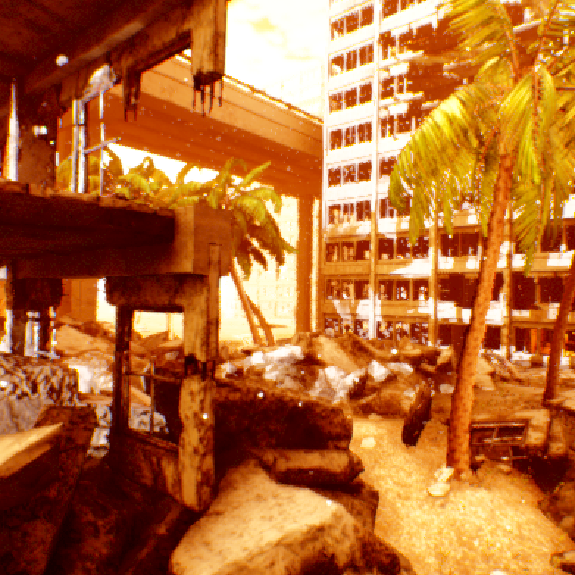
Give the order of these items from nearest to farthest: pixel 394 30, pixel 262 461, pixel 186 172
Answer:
pixel 262 461, pixel 394 30, pixel 186 172

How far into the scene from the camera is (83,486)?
5722 mm

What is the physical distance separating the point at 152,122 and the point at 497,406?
3117cm

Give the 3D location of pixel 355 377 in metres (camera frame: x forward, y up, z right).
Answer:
(14.95, -2.89, 2.25)

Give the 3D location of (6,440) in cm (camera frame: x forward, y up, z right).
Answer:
(408, -122, -219)

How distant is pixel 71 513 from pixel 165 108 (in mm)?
31813

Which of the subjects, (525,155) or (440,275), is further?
(440,275)

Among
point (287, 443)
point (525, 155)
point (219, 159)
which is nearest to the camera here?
point (525, 155)

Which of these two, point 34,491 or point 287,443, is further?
point 287,443

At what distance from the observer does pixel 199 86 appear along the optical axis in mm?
5350

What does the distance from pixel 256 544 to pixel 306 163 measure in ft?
141

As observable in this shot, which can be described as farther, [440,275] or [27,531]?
[440,275]

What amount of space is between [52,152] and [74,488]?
5894 millimetres

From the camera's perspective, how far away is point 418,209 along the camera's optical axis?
817cm

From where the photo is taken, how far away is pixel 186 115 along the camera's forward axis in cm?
3406

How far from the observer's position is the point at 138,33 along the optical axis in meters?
6.10

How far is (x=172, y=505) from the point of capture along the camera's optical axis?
5.91 meters

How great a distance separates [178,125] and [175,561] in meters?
35.9

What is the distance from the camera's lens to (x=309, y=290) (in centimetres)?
5113

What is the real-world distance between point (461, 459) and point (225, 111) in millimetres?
31769

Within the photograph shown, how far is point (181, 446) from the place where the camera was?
16.9ft

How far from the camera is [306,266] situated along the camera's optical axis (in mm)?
50994

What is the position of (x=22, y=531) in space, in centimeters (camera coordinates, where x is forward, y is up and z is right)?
(454, -217, -231)
